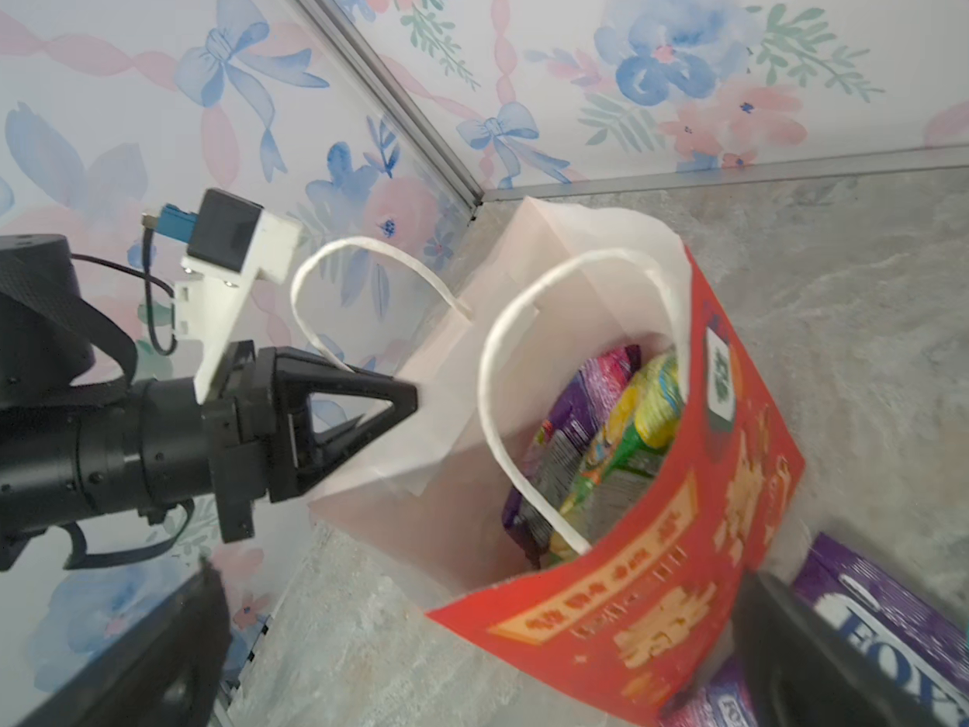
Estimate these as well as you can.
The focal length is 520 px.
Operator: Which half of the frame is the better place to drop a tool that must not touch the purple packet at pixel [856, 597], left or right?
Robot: left
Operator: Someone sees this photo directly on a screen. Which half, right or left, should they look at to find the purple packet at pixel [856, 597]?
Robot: right
